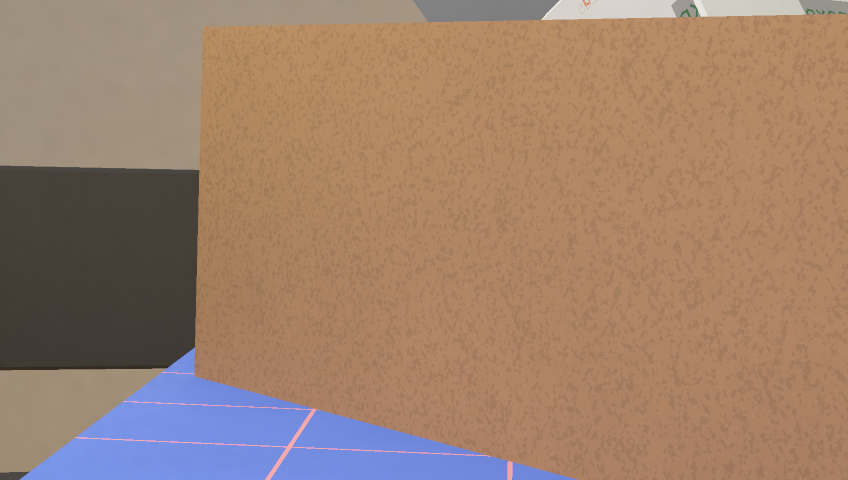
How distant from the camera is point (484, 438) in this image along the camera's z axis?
12.31 inches

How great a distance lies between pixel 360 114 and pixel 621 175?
70 mm

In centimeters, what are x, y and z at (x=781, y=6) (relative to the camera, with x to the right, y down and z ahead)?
(6.6, -4.3, 33.3)

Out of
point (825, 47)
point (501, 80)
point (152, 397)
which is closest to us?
point (825, 47)

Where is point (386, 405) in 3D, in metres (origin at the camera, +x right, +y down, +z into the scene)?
(-0.007, 0.031, 0.335)

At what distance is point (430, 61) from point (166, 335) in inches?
79.88

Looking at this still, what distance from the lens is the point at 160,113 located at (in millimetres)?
3487

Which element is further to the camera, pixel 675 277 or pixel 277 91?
pixel 277 91

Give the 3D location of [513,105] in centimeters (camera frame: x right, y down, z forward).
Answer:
(1.5, -2.3, 30.5)

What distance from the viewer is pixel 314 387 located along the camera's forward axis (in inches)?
13.89

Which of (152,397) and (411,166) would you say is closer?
(411,166)

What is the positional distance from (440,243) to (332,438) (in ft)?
0.131

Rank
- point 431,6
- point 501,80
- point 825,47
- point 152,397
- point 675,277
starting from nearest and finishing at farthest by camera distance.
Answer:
point 825,47, point 675,277, point 501,80, point 152,397, point 431,6

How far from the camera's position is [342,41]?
343 mm

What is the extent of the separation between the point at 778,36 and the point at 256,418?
5.18 inches

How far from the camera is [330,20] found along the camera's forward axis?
10.815 ft

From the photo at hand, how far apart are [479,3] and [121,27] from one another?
304.4 centimetres

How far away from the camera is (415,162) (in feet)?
1.070

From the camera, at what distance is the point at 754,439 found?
265mm

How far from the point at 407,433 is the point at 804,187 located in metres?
0.103

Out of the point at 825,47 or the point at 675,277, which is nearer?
the point at 825,47

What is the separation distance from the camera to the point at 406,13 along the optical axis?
322.1cm

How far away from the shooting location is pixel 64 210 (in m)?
2.267
